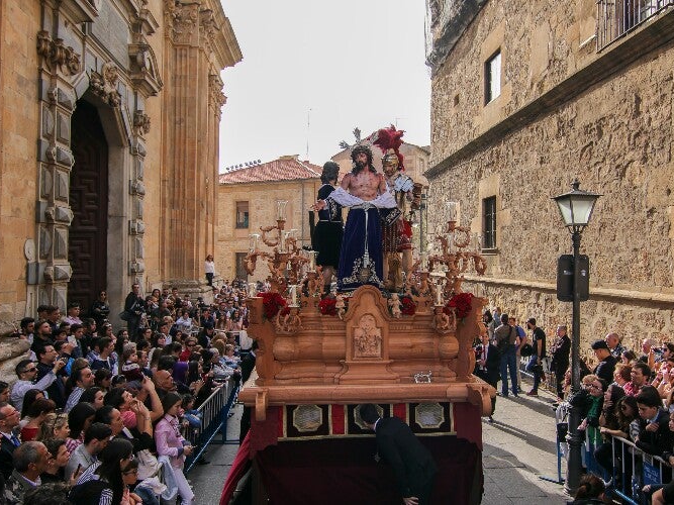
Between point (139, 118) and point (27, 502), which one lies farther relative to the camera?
point (139, 118)

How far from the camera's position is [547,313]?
1422 centimetres

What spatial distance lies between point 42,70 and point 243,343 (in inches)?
238

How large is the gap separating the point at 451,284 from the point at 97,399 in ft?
11.3

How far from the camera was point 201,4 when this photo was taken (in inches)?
818

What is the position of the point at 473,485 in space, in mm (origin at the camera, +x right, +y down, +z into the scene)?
(1302, 2222, 6024)

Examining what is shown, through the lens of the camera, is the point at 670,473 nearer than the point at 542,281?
Yes

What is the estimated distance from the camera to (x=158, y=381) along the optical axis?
271 inches

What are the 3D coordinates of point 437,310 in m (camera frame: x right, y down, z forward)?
(0.95, 0.55, 6.02)

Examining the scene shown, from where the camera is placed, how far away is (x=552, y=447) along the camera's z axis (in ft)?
29.7

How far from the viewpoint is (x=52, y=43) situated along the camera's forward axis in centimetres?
978

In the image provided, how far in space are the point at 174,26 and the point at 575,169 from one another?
527 inches

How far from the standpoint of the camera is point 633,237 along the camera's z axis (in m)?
10.8

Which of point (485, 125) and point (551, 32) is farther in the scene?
point (485, 125)

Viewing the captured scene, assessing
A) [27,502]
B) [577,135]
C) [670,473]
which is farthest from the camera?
[577,135]

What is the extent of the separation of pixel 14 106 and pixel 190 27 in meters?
12.4

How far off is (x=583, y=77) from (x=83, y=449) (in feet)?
37.1

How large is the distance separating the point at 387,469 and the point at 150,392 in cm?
242

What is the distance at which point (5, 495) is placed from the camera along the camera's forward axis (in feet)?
13.1

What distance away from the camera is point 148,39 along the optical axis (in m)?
17.0

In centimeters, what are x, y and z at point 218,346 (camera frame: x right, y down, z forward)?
(-210, 168, 1132)

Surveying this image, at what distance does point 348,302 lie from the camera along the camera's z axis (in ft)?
20.1

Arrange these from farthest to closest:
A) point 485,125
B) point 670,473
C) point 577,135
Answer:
point 485,125
point 577,135
point 670,473
